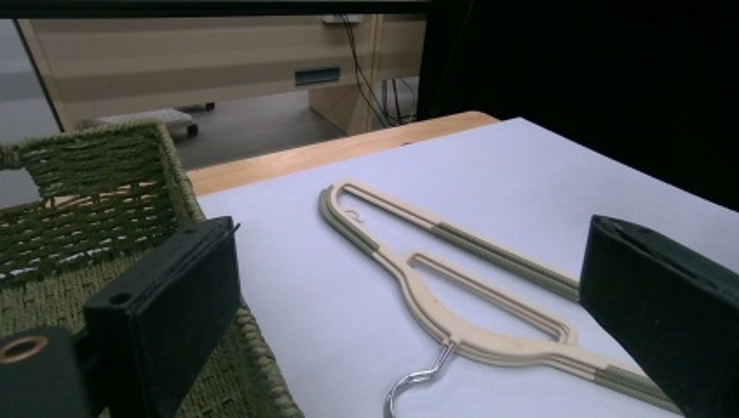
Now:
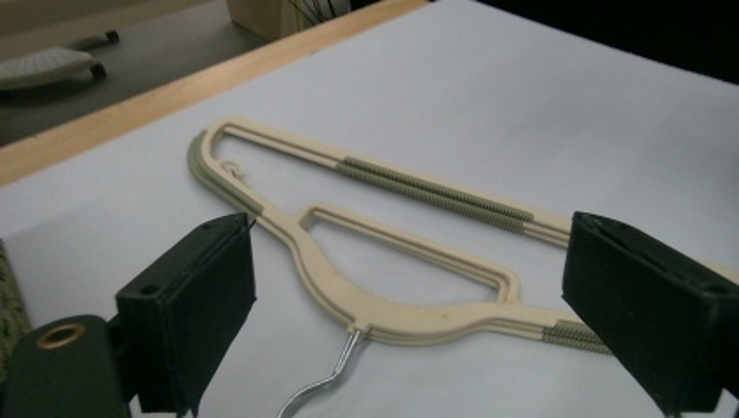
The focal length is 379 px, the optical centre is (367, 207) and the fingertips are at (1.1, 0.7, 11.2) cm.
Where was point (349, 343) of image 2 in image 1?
[445, 351]
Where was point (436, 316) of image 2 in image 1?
[513, 342]
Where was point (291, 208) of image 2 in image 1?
[399, 250]
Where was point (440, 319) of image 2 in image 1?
[515, 345]
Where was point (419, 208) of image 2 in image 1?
[495, 268]
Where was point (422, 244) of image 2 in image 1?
[499, 292]
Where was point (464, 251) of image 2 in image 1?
[531, 302]
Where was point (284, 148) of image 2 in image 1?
[391, 209]
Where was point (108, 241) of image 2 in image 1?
[261, 250]
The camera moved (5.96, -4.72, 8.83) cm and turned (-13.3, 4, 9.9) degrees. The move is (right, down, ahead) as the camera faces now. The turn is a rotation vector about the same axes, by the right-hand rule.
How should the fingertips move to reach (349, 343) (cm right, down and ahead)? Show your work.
Same point in image 1: (445, 351)
Lens distortion: small
Without the rotation = (445, 351) rotated by (13.3, -4, -9.9) degrees = (429, 244)
Parallax in y = 244 - 343 = -99 px
Pixels from centre = 244 - 207 = 37 px
Depth = (focal length * move down - pixels from centre * move ahead) / parallax = (379 * (-4.72) - 37 * 8.83) / (-99) = (-1788.88 - 326.71) / (-99) = -2115.59 / (-99) = 21.4 cm
Right of the camera = (x - centre x) * depth / focal length = (349 - 367) * 21.4 / 379 = -1.0 cm
Down from the camera = (y - centre y) * depth / focal length = (343 - 207) * 21.4 / 379 = 7.7 cm
From the fingertips = (right, down, depth) - fingertips = (-1.0, 7.7, 21.4) - (1.1, 0.7, 11.2) = (-2.1, 7.0, 10.2) cm
Between the fingers? no
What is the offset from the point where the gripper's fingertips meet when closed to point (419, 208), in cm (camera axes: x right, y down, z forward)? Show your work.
Same point in image 1: (495, 268)
Lens distortion: small
Without the rotation = (495, 268) rotated by (13.3, -4, -9.9) degrees = (467, 159)
Parallax in y = 159 - 208 = -49 px
Pixels from centre = 159 - 207 = -48 px
Depth = (focal length * move down - pixels from centre * move ahead) / parallax = (379 * (-4.72) - (-48) * 8.83) / (-49) = (-1788.88 - (-423.84)) / (-49) = -1365.04 / (-49) = 27.9 cm
Right of the camera = (x - centre x) * depth / focal length = (419 - 367) * 27.9 / 379 = 3.8 cm
Down from the camera = (y - centre y) * depth / focal length = (208 - 207) * 27.9 / 379 = 0.1 cm
From the fingertips = (right, down, depth) - fingertips = (3.8, 0.1, 27.9) - (1.1, 0.7, 11.2) = (2.7, -0.6, 16.7) cm
Between the fingers? no
